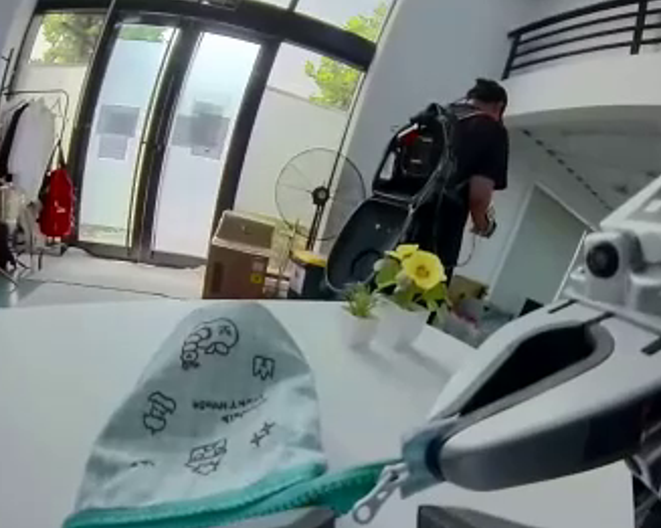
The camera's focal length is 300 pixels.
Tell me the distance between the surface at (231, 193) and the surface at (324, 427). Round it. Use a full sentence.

A straight line from the surface at (231, 193) to the surface at (324, 427) would be 317 cm long.

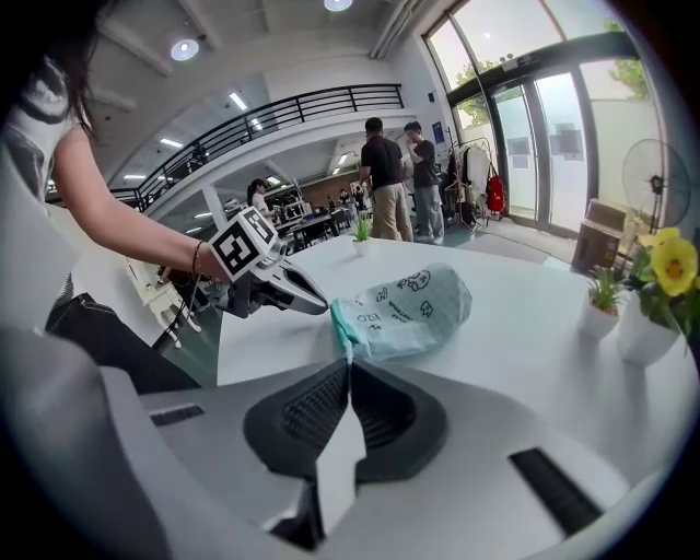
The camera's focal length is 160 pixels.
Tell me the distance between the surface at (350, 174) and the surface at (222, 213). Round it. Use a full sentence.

A straight line from the surface at (350, 174) to the surface at (222, 213) would be 370 cm long.

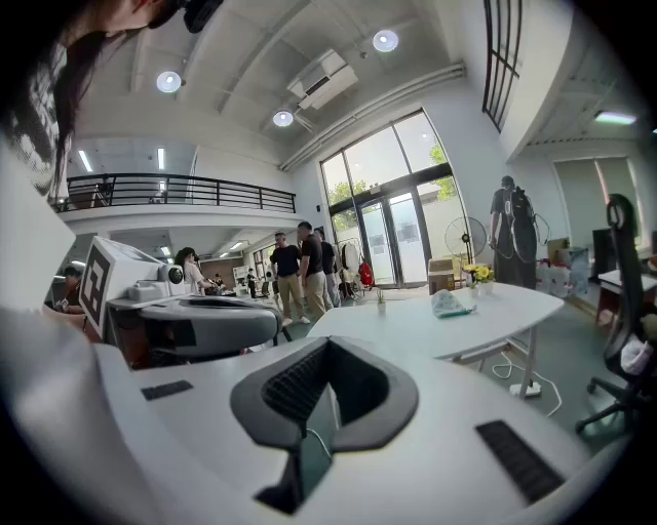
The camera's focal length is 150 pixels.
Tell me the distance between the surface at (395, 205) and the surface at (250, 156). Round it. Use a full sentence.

A straight line from the surface at (395, 205) to the surface at (250, 156) would be 449 cm long.

